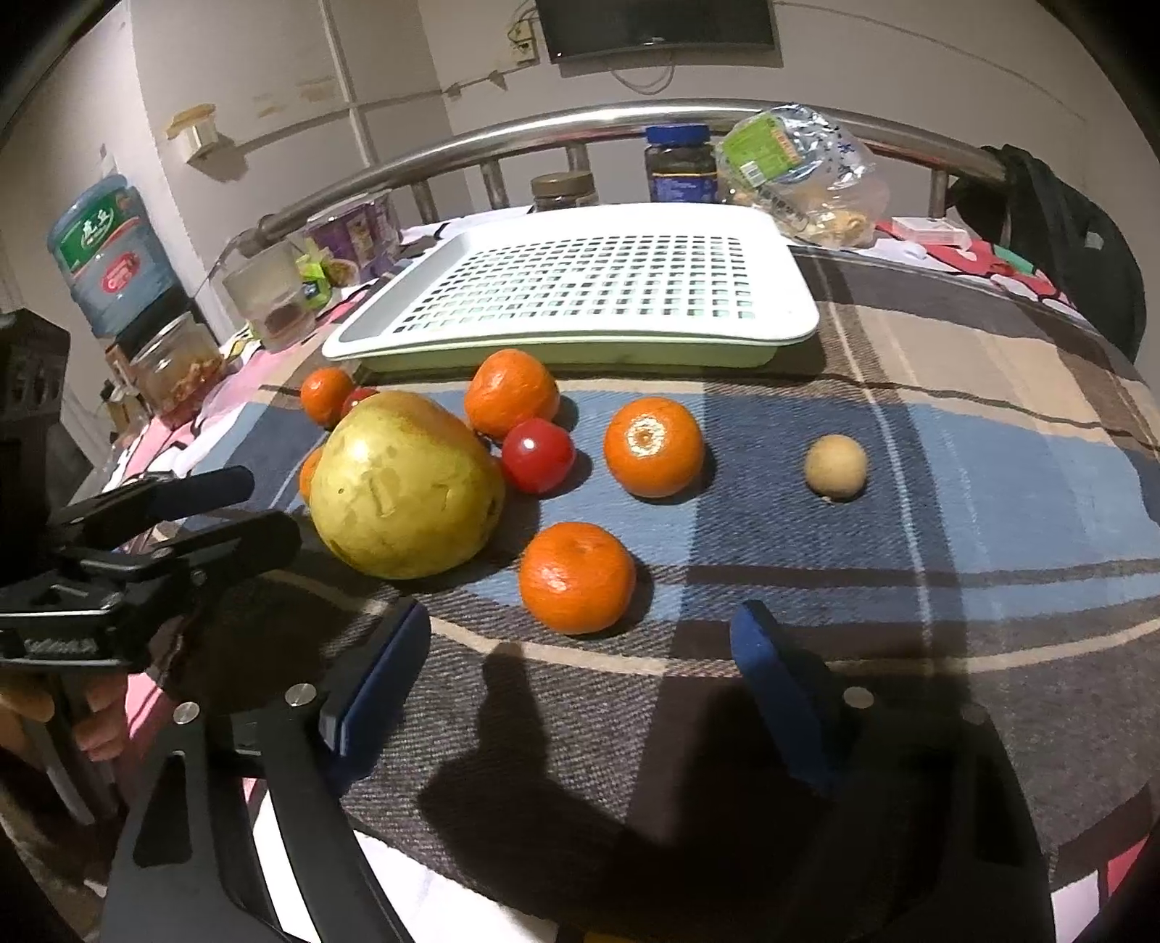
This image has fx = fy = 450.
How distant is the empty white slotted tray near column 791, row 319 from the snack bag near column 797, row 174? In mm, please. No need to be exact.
269 millimetres
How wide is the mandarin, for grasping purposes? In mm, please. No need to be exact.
38 millimetres
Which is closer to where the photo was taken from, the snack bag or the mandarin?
the mandarin
